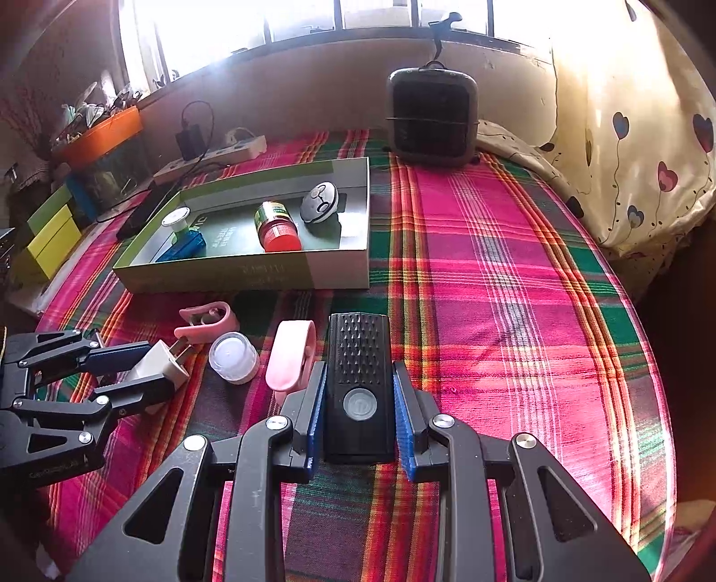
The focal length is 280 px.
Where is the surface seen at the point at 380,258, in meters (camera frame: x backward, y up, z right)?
(-0.208, 0.032, 0.018)

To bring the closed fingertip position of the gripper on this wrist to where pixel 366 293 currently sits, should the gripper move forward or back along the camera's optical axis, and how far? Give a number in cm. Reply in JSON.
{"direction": "forward", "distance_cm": 5.6}

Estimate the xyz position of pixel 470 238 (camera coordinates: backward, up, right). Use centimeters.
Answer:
(-21.7, 5.3, 9.7)

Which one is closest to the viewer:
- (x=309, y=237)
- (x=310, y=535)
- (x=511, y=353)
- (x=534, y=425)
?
(x=310, y=535)

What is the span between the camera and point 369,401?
0.102 meters

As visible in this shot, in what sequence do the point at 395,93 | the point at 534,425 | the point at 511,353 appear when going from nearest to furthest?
1. the point at 534,425
2. the point at 511,353
3. the point at 395,93

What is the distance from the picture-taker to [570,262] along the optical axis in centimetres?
19.0

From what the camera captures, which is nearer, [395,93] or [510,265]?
[510,265]

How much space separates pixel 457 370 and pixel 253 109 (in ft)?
1.926

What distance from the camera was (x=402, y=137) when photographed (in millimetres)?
307

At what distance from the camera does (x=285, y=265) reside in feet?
0.571

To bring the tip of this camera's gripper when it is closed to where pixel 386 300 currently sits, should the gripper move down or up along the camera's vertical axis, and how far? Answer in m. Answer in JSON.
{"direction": "up", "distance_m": 0.036}

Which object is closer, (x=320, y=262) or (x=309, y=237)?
(x=320, y=262)

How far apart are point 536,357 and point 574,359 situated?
0.031m

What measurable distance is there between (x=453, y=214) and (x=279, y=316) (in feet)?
0.596

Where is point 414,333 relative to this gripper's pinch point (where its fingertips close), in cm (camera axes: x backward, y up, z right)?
(-3.2, 1.7, 3.4)

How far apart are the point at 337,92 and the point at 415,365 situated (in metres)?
0.507

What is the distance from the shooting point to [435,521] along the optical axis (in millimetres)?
92

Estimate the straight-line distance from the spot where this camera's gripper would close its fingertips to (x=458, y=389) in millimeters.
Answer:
55

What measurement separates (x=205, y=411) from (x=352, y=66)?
1.807 feet

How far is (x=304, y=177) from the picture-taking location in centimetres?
26.9

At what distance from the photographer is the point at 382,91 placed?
0.401m

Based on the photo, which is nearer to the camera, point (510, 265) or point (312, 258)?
point (312, 258)

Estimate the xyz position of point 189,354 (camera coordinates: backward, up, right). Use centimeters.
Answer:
(-16.3, -3.7, -11.6)

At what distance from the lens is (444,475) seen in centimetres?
6.4

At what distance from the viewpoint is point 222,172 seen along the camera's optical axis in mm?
392

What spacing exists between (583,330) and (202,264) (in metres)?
0.278
